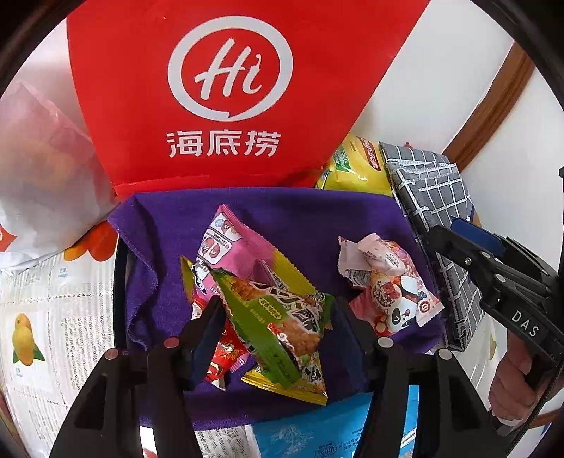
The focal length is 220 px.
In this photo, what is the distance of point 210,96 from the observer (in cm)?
12.0

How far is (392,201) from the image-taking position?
0.27 m

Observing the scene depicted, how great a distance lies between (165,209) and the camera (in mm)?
193

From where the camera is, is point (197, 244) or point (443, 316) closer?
point (197, 244)

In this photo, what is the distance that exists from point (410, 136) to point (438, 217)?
192 mm

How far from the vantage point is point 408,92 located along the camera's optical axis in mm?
255

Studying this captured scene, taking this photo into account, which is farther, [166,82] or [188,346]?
[166,82]

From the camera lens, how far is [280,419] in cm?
12.1

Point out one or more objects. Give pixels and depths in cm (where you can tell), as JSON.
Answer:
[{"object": "purple cloth", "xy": [288, 211], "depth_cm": 23.8}, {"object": "small red candy", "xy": [225, 356], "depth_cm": 13.5}, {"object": "green rice-cracker packet", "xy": [275, 316], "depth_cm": 9.0}, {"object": "blue packet", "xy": [317, 433]}, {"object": "yellow packet", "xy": [299, 384]}, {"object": "pink packet", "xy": [229, 243], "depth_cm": 15.3}]

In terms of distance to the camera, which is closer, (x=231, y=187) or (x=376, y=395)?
(x=376, y=395)

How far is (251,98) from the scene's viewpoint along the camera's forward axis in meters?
0.13

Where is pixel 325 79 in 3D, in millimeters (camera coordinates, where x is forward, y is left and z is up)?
(121, -34, 120)

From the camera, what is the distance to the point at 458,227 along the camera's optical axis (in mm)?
148

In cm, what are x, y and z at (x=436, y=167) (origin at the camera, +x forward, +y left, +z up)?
(31.7, -30.6, 14.9)

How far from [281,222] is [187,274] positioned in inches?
4.70

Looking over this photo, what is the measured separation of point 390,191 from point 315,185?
5.14 inches

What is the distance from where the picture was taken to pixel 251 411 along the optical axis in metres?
0.13

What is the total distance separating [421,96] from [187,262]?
0.46 metres
